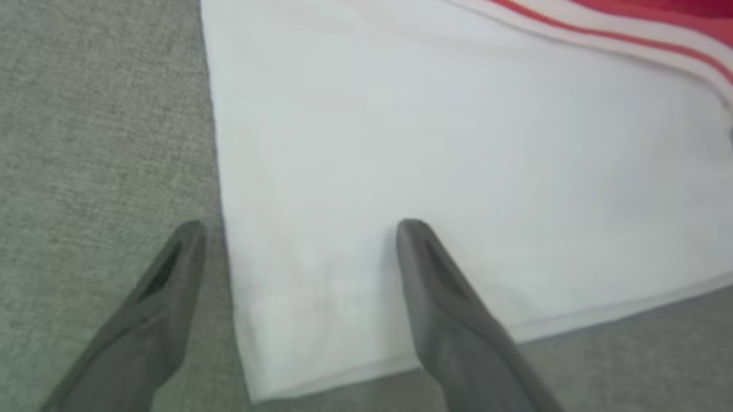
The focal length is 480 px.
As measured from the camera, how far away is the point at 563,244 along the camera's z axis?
12.3 centimetres

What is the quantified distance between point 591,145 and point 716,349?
5.6 cm

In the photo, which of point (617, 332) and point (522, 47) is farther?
point (522, 47)

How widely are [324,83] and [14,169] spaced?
7.4cm

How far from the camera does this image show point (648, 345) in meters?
0.116

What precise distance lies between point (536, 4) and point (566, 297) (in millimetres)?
84

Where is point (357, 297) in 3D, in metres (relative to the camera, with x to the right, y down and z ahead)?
(-0.002, 0.020, 0.104)

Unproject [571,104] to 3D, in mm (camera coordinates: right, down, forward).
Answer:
(53, -27, 135)

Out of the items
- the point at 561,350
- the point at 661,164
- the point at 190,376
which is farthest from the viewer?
the point at 661,164

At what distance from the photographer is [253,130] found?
0.111m

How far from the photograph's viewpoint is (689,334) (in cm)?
12.0

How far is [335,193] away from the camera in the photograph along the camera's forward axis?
0.113 metres

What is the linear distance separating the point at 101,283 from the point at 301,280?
0.041 meters

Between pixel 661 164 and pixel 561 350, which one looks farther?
pixel 661 164

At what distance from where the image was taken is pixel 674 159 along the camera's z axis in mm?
136

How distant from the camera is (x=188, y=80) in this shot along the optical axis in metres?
0.113

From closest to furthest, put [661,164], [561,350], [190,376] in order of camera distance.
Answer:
[190,376]
[561,350]
[661,164]

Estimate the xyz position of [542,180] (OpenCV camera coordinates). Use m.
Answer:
(0.044, -0.006, 0.127)

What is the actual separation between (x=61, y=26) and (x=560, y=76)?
0.130 meters

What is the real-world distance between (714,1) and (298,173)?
0.452ft

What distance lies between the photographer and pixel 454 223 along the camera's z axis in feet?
0.386

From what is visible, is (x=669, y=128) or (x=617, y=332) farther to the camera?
(x=669, y=128)

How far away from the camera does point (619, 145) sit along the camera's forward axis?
135mm
